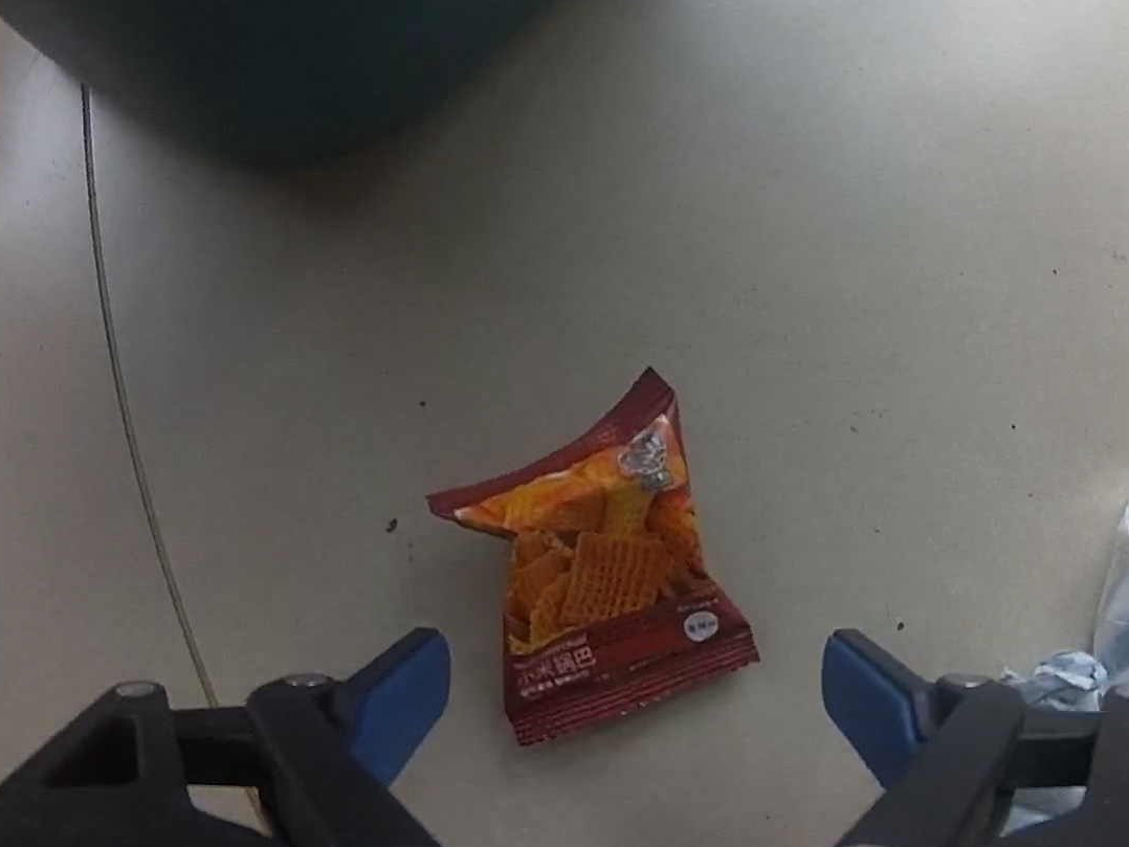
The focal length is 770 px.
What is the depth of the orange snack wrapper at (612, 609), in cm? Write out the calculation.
Real size ≈ 6.2 cm
Opposite edges: (553, 453), (647, 702)
Size in the image = √((647 − 553)² + (702 − 453)²) = 266 px
Distance = focal length × real size / size in the image = 770 × 6.2 / 266 = 17.9 cm
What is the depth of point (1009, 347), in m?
0.20
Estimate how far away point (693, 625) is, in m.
0.18
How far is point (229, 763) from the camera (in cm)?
8.0
